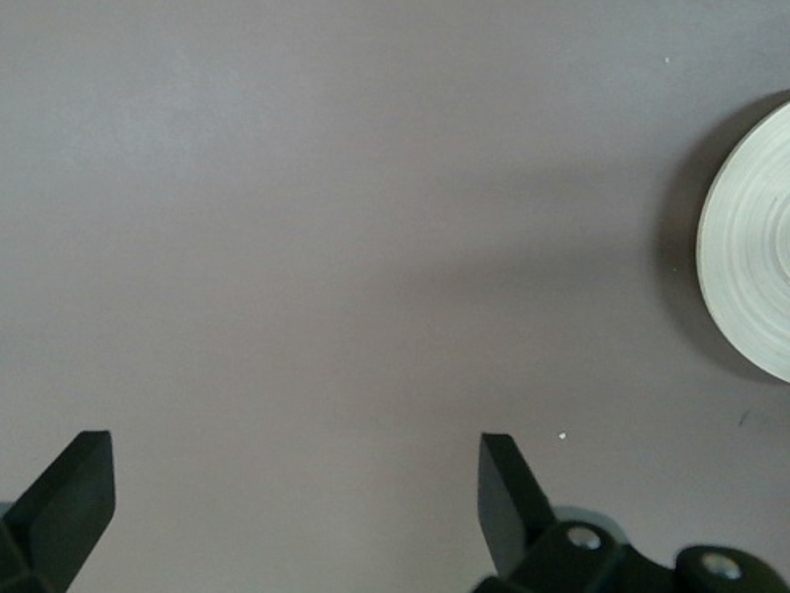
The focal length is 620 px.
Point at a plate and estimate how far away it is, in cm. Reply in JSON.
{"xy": [769, 236], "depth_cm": 59.4}
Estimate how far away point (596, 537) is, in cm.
10.3
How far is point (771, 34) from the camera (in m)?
0.583
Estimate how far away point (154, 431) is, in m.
0.674
